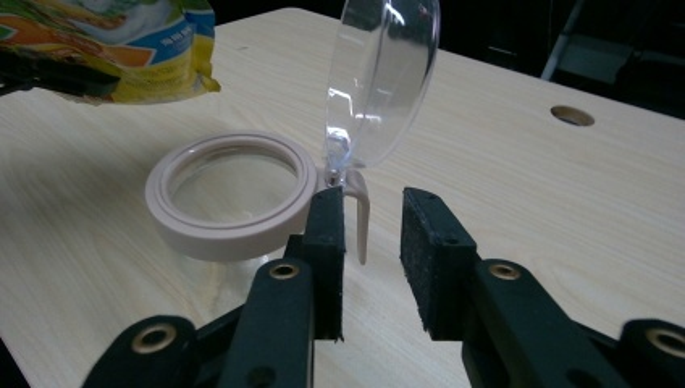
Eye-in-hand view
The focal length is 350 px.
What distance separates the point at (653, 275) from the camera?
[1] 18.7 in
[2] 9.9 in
[2]
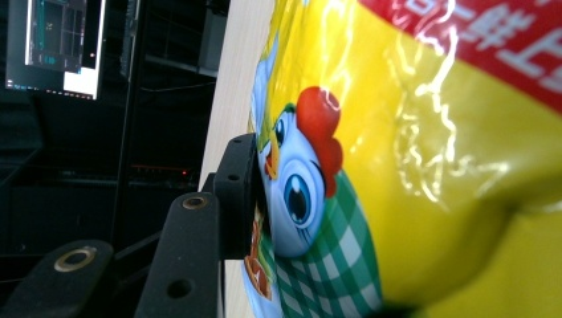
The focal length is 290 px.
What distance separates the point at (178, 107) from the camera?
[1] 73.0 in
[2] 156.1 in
[1]
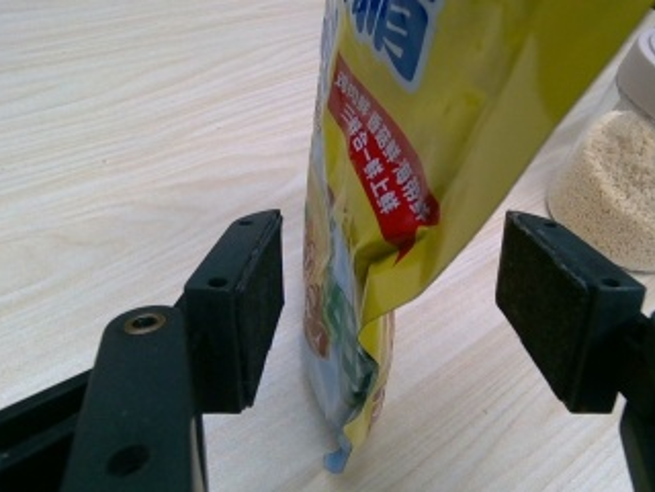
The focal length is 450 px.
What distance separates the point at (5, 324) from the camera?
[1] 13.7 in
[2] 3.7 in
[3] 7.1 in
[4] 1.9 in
[3]
